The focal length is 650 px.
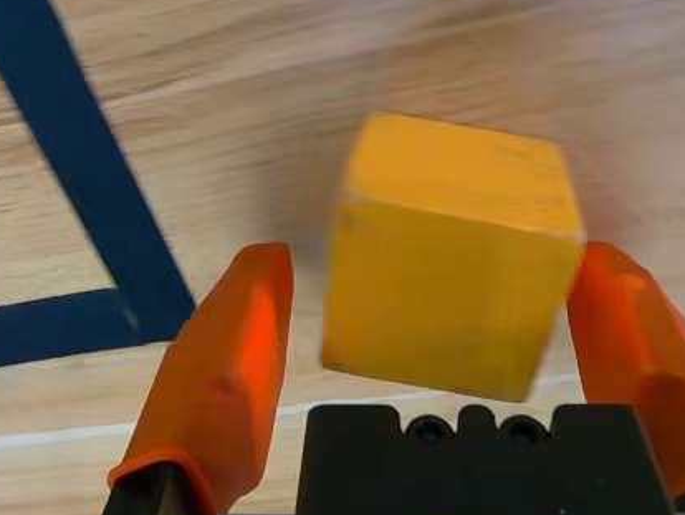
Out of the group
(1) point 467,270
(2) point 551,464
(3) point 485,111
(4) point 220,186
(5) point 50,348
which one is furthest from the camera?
(5) point 50,348

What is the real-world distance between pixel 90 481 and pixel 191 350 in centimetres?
14.0

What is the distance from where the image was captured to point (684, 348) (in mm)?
102

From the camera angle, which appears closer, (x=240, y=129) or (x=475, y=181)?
(x=475, y=181)

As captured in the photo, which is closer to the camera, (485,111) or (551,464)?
(551,464)

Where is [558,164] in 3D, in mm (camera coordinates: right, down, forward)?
(42, -18, 122)

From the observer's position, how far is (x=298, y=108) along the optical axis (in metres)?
0.136

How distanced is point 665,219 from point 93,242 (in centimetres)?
13.6

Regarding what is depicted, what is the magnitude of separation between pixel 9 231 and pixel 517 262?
128mm

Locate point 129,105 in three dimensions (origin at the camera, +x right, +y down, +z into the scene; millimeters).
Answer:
(-46, -33, 143)

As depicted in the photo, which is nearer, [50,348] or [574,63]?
[574,63]

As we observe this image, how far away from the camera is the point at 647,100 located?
0.403ft

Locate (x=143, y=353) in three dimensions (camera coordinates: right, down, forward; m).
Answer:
(-0.055, 0.026, 0.186)

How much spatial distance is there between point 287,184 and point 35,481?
0.150 metres

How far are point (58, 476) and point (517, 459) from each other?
0.194 meters

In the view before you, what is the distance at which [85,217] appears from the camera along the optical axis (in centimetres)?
16.2

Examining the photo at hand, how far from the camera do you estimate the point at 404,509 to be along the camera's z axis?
0.230 ft

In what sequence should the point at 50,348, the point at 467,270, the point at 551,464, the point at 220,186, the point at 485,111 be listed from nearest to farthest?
the point at 551,464
the point at 467,270
the point at 485,111
the point at 220,186
the point at 50,348

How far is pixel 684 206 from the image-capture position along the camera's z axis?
13.4 centimetres

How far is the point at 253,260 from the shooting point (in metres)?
0.132

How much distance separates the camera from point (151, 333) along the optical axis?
0.181m

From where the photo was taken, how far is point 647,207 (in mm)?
136

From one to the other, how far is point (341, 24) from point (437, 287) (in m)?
0.055
